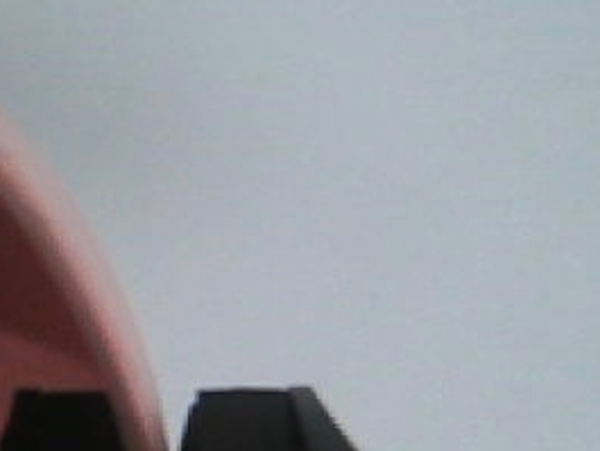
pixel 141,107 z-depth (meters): 0.30
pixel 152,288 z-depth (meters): 0.30
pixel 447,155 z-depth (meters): 0.32
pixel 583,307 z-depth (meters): 0.33
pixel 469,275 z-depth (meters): 0.32
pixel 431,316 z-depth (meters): 0.32
